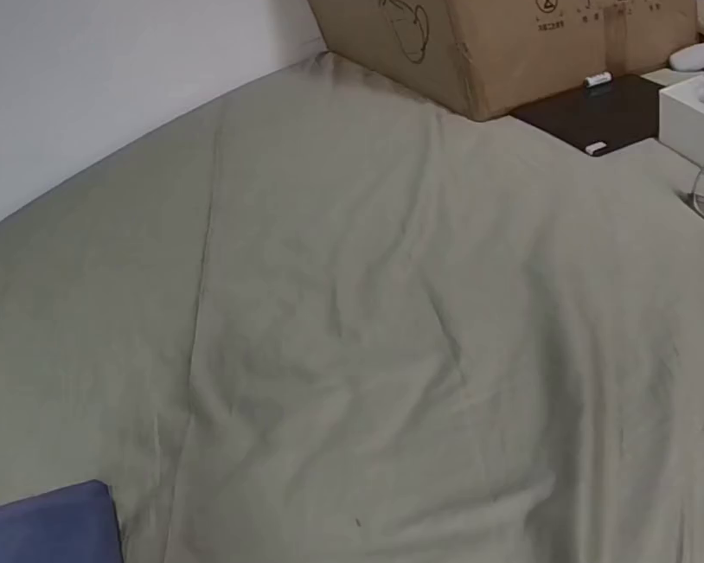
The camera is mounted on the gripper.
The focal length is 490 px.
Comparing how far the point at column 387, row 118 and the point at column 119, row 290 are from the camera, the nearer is the point at column 119, row 290.
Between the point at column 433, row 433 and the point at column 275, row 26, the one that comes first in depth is the point at column 433, row 433.
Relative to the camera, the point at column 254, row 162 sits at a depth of 70.5 cm.
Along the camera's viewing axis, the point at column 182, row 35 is 96.0 cm out.
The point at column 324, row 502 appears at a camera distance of 30.0 cm.
